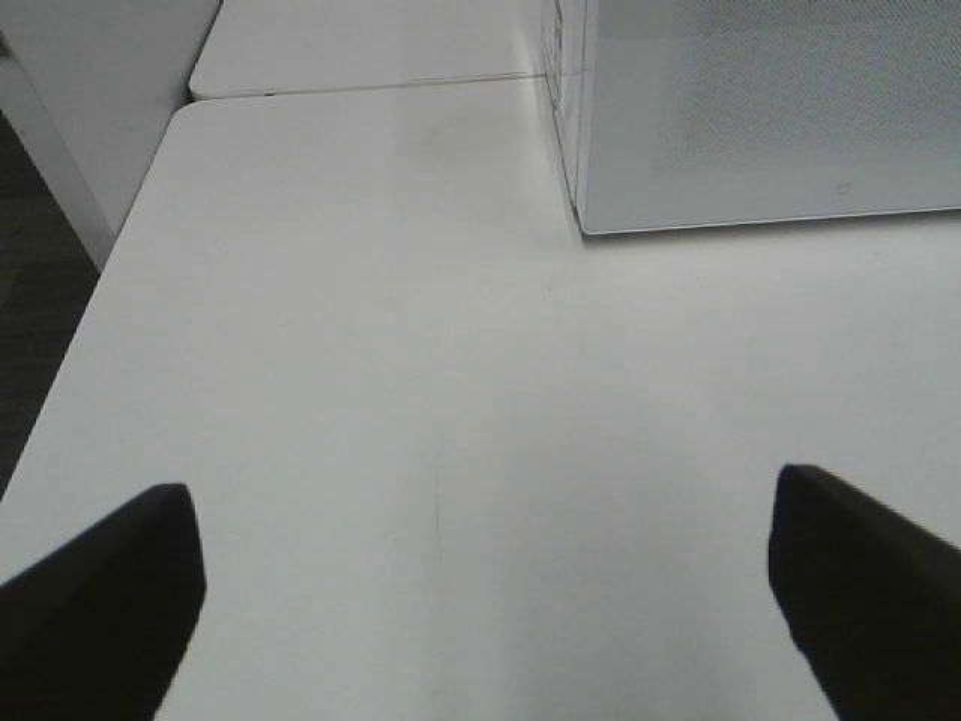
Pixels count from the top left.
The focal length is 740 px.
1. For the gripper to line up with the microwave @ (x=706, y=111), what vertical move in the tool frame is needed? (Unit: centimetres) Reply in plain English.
The TCP, moving up or down in the tool frame to center on the microwave, needs to go 3.5 cm up.
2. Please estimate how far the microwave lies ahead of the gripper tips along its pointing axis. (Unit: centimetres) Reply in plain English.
Along the tool axis, the microwave sits beyond the tool tip by 35.7 cm.
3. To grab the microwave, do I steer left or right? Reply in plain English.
To bring the tool in line with the microwave, nudge it right.
